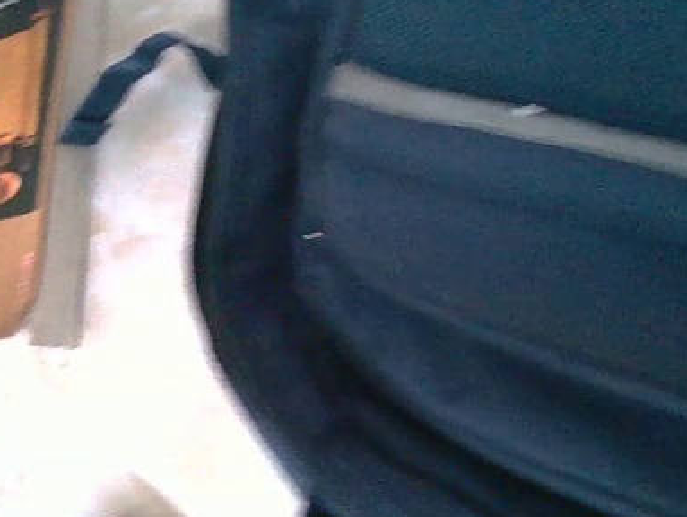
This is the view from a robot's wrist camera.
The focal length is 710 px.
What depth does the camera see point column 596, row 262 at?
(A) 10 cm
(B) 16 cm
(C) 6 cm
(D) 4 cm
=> B
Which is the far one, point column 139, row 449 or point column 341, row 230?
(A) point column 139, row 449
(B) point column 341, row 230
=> A
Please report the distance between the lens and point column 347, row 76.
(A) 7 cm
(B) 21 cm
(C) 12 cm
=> B
